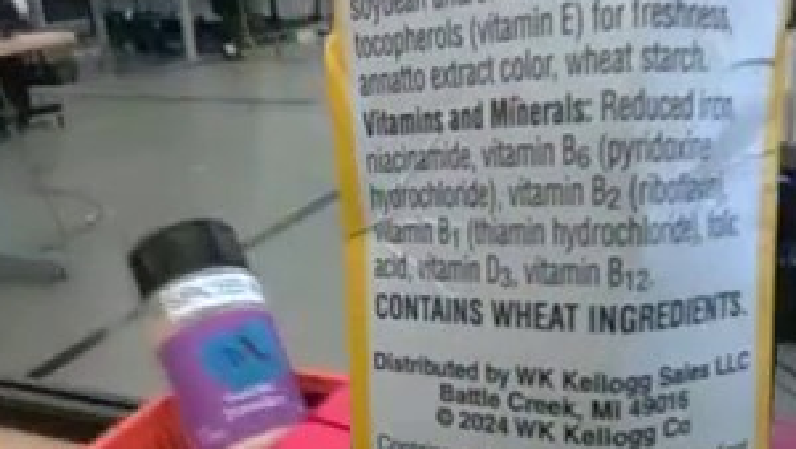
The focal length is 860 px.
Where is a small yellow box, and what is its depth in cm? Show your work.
Location: (558, 296)
Endpoints: (348, 321), (770, 321)
Apparent span = 770 − 348 = 422 px
Physical span ≈ 3.6 cm
Distance = focal length × physical span ÷ apparent span = 860 × 3.6 ÷ 422 = 7.3 cm
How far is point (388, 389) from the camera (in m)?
0.07
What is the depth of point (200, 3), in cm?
638.2
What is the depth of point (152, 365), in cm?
229.7
